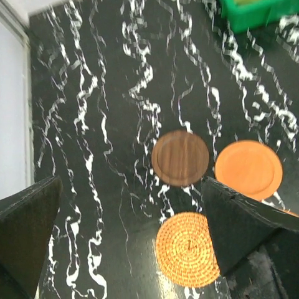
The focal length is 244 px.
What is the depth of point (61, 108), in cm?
47.1
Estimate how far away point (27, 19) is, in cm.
57.6
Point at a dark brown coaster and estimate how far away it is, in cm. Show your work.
Location: (180, 157)
Edges: (180, 129), (180, 187)
Span in the image = 187 - 129 = 58 px
Actual span ≈ 9.2 cm
Distance = focal length · actual span / span in the image = 244 · 9.2 / 58 = 38.7 cm
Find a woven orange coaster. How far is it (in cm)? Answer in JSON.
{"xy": [188, 248], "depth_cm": 34.0}
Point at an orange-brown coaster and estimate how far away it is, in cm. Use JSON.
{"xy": [249, 169], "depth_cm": 35.0}
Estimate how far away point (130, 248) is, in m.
0.364
